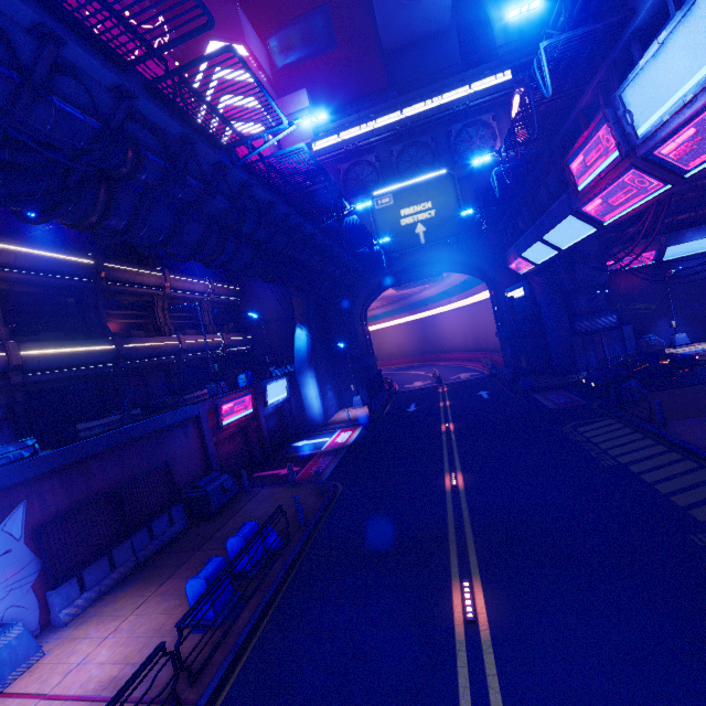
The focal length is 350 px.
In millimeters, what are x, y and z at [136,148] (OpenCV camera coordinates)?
(-5344, -5045, 8703)

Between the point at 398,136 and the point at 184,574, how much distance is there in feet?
122

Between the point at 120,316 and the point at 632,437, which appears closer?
the point at 632,437

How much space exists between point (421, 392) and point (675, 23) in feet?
94.3

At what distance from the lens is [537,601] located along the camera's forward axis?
734 cm

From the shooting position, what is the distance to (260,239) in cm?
1557

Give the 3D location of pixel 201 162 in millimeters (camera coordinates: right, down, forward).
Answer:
(-4569, -5732, 10633)

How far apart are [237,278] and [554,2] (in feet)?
157

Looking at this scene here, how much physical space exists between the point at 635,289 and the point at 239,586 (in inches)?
1354

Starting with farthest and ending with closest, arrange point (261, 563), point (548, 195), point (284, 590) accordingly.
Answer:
point (548, 195)
point (261, 563)
point (284, 590)

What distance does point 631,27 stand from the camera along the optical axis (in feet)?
30.2

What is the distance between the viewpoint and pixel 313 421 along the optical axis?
90.4ft

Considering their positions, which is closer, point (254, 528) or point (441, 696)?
point (441, 696)

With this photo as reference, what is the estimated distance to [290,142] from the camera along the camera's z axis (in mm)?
35188

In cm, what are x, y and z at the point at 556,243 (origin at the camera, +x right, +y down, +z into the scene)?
(1126, -607, 1953)

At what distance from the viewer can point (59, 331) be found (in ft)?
58.8

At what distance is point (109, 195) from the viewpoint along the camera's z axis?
8.98 m

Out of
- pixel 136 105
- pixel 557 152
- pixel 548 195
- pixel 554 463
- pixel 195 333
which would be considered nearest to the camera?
pixel 136 105

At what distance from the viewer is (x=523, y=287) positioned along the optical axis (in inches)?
797

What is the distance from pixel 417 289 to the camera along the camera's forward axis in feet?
172

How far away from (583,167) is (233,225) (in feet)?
42.8

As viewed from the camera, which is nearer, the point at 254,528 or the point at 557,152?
the point at 254,528

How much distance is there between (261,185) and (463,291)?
3641cm
